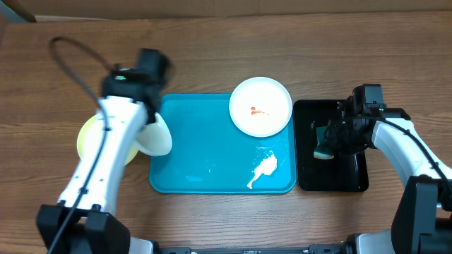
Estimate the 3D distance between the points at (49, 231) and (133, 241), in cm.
19.8
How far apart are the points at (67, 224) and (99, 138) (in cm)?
12.8
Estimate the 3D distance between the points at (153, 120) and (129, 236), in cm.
28.3
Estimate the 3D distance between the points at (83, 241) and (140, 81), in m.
0.25
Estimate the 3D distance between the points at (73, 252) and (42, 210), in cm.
7.9
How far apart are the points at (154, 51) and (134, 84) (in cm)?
11.0
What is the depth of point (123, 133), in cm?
47.0
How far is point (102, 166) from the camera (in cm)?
44.0
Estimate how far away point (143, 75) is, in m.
0.52
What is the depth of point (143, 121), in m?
0.52
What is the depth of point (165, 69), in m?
0.62
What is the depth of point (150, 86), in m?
0.52
